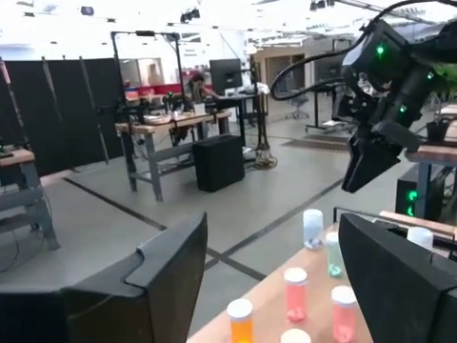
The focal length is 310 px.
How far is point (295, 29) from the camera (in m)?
5.358
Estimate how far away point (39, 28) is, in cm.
423.3
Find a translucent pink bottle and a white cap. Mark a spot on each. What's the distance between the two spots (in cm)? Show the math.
Translucent pink bottle: pixel (294, 275), depth ~ 36.3 cm
White cap: pixel (240, 309), depth ~ 31.6 cm
Offset across the image ~ 6.5 cm
Depth offset = 36.3 - 31.6 = 4.7 cm
Total distance = sqrt(offset across the image**2 + depth offset**2) = sqrt(6.5**2 + 4.7**2) = 8.0 cm
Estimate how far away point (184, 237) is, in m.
0.082
